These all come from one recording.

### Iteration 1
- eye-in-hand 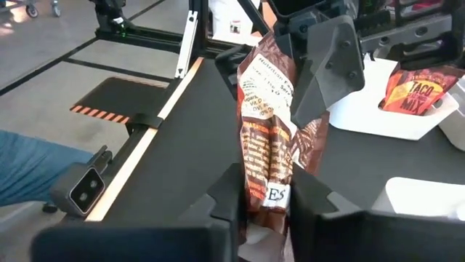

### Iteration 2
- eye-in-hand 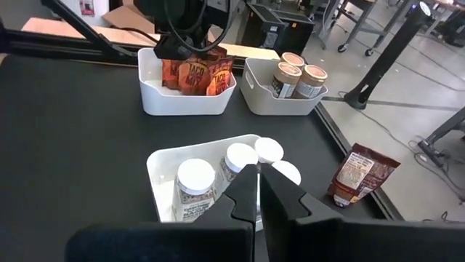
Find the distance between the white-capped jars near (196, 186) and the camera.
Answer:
26.8 centimetres.
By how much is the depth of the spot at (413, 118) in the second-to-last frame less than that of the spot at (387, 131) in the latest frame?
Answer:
187.1 centimetres.
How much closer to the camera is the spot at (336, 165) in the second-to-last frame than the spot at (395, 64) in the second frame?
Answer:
330.0 centimetres.
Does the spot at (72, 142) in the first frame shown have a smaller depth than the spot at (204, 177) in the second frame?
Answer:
No.
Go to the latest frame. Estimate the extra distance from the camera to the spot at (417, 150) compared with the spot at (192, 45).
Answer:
179.0 centimetres.
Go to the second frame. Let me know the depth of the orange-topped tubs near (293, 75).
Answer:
52.4 centimetres.
